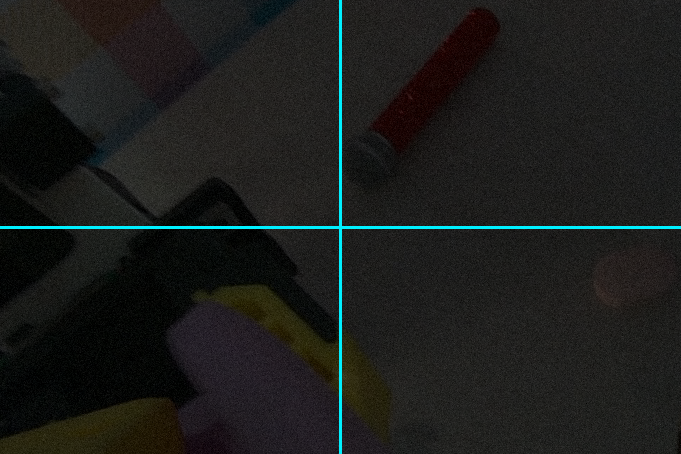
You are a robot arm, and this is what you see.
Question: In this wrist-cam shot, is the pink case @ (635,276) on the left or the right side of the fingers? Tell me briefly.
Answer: I'm going with right.

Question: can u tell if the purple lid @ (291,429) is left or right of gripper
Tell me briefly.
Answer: Left, judging by the image.

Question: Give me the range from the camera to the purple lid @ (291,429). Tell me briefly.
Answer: Looks like 0.090 m.

